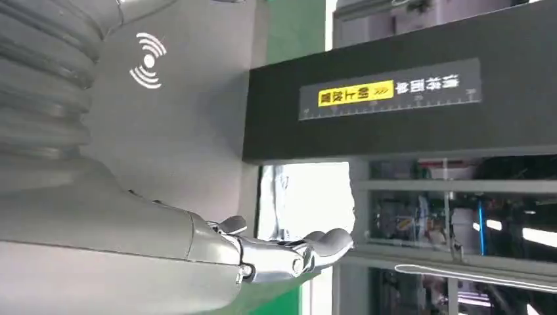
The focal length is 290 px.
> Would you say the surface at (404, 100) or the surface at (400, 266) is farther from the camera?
The surface at (400, 266).
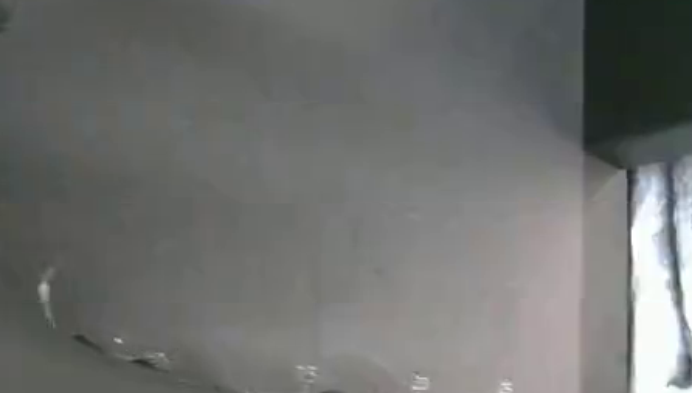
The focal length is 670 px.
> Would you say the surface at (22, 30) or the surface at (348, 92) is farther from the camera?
The surface at (348, 92).
